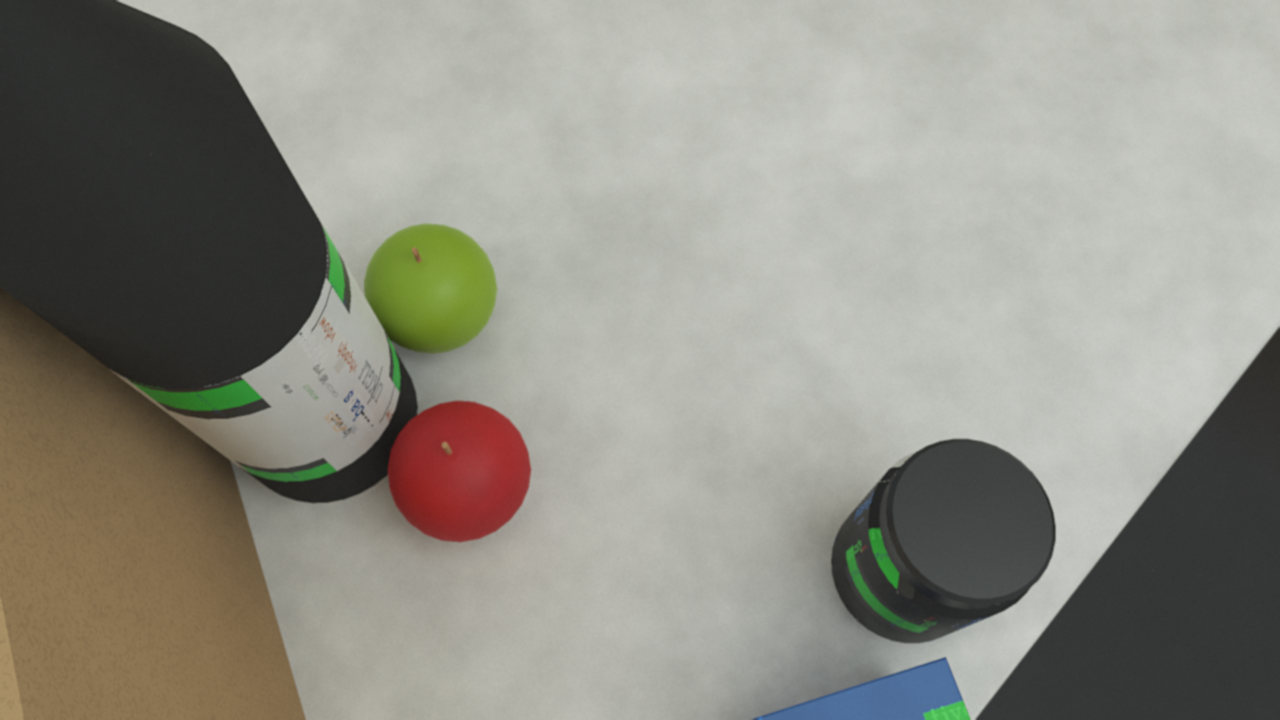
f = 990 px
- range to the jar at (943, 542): 36.1 cm.
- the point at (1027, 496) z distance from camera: 36.8 cm.
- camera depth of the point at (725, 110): 55.8 cm.
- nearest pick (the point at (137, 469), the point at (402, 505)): The point at (137, 469).
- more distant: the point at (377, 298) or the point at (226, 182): The point at (377, 298).
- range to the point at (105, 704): 26.9 cm.
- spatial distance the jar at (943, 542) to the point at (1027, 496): 3.7 cm.
